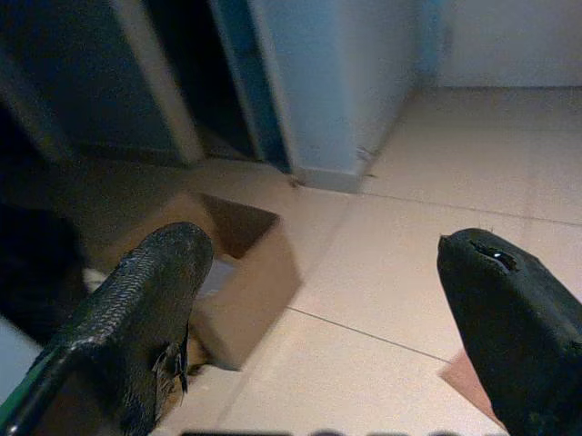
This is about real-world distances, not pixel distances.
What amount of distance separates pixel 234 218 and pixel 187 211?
149 millimetres

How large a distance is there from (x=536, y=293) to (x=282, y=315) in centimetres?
95.9

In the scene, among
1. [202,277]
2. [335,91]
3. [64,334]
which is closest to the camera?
[64,334]

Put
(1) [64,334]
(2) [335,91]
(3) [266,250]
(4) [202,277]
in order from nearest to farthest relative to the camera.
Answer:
1. (1) [64,334]
2. (4) [202,277]
3. (3) [266,250]
4. (2) [335,91]

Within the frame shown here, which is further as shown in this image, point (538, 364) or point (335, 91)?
point (335, 91)

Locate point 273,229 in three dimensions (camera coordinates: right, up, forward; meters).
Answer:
(-0.049, -0.029, 0.871)

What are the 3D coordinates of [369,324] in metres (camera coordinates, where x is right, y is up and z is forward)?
(0.187, -0.267, 0.919)

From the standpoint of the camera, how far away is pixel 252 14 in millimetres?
1031

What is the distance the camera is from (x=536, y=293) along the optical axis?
6.7cm

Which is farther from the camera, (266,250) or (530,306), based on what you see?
(266,250)

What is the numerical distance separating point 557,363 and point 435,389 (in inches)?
33.24

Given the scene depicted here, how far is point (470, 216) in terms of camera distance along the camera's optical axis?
1083 millimetres

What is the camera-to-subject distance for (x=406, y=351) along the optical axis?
85.6 cm

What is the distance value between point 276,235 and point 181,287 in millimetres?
803

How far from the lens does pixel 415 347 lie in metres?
0.857

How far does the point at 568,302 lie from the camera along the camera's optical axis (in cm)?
6.5

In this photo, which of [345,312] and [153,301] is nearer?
[153,301]

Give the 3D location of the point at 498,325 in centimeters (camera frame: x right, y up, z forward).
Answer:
(4.1, -2.2, 7.4)

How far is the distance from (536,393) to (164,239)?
0.078 metres

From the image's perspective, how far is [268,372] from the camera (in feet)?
2.915

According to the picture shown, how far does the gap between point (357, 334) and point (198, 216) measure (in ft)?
1.783

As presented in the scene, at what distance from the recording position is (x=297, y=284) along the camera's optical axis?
101.5 cm

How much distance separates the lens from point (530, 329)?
0.066m
